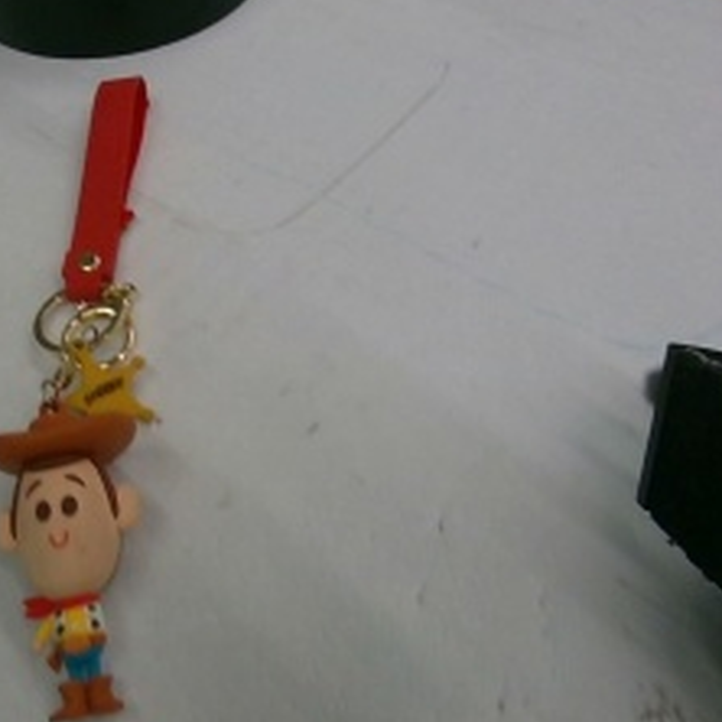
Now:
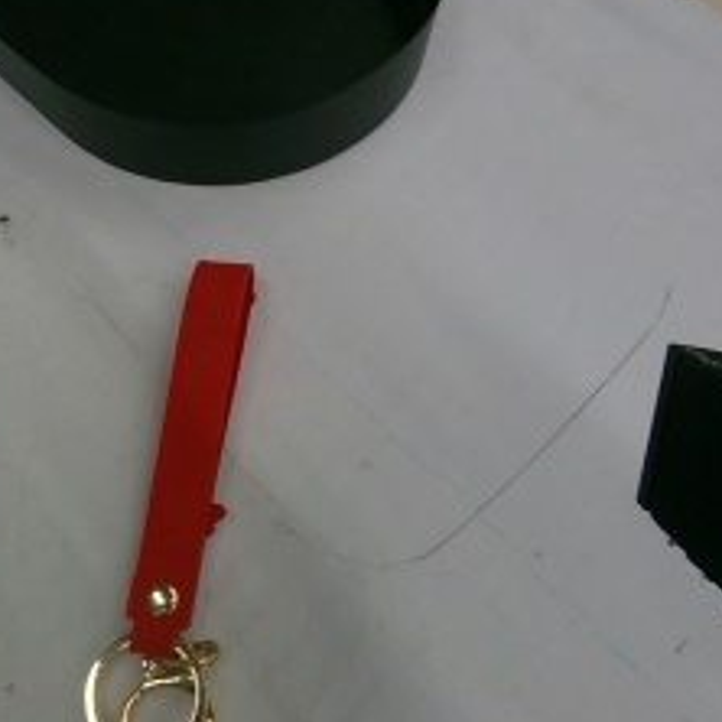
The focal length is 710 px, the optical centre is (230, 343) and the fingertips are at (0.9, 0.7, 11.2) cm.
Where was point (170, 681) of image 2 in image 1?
[100, 311]
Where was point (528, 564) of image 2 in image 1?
[361, 217]
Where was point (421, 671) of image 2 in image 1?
[287, 283]
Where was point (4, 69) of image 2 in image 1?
out of view
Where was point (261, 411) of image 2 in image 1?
[159, 165]
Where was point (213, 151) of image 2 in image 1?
[110, 19]
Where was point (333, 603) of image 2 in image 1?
[219, 256]
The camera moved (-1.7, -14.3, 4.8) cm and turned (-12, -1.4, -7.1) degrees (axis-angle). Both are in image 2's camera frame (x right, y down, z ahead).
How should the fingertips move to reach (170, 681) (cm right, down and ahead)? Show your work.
Match in image 1: (100, 311)
Lens distortion: small
Without the rotation = (100, 311) rotated by (12, 1.4, 7.1) degrees = (128, 144)
Shift in y = 144 - 681 = -537 px
Pixels from centre = 144 - 343 = -199 px
Depth = (focal length * move down - pixels from centre * move ahead) / shift = (710 * (-14.3) - (-199) * 4.8) / (-537) = (-10153 - (-955.2)) / (-537) = -9197.8 / (-537) = 17.1 cm
Right of the camera = (x - centre x) * depth / focal length = (170 - 230) * 17.1 / 710 = -1.4 cm
Down from the camera = (y - centre y) * depth / focal length = (681 - 343) * 17.1 / 710 = 8.1 cm
From the fingertips = (right, down, depth) - fingertips = (-1.4, 8.1, 17.1) - (0.9, 0.7, 11.2) = (-2.3, 7.4, 5.9) cm
Between the fingers? no
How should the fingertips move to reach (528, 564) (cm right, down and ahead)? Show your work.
Match in image 1: (361, 217)
Lens distortion: small
Without the rotation = (361, 217) rotated by (12, 1.4, 7.1) degrees = (413, 75)
Shift in y = 75 - 564 = -489 px
Pixels from centre = 75 - 343 = -268 px
Depth = (focal length * move down - pixels from centre * move ahead) / shift = (710 * (-14.3) - (-268) * 4.8) / (-489) = (-10153 - (-1286.4)) / (-489) = -8866.6 / (-489) = 18.1 cm
Right of the camera = (x - centre x) * depth / focal length = (528 - 230) * 18.1 / 710 = 7.6 cm
Down from the camera = (y - centre y) * depth / focal length = (564 - 343) * 18.1 / 710 = 5.6 cm
From the fingertips = (right, down, depth) - fingertips = (7.6, 5.6, 18.1) - (0.9, 0.7, 11.2) = (6.7, 4.9, 6.9) cm
Between the fingers? no
